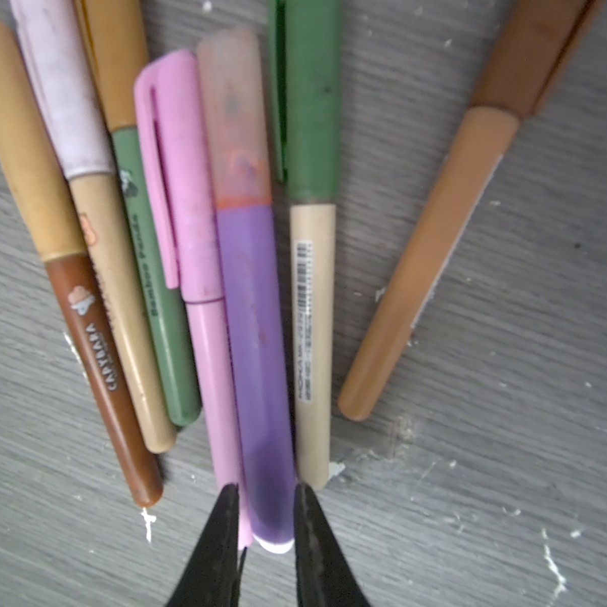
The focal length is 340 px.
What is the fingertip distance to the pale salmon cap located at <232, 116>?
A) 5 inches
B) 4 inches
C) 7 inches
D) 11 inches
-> B) 4 inches
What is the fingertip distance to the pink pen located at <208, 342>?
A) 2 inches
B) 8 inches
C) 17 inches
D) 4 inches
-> A) 2 inches
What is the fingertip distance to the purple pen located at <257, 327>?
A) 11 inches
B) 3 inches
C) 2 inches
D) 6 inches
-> C) 2 inches
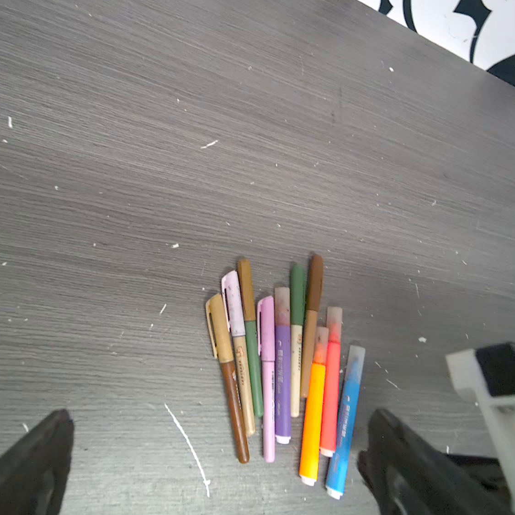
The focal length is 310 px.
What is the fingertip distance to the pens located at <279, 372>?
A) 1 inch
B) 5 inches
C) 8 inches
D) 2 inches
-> C) 8 inches
